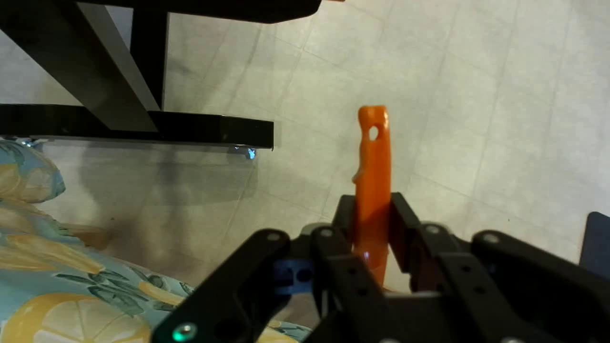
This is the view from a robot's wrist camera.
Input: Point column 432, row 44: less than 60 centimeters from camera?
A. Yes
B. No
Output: B.
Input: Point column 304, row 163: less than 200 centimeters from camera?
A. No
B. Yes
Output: B.
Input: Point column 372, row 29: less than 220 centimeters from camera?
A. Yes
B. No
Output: A.
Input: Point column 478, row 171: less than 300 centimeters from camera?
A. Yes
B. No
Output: A.
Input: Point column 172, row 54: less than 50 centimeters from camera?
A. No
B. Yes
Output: A.
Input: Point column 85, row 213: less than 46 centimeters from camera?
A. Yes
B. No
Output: B.
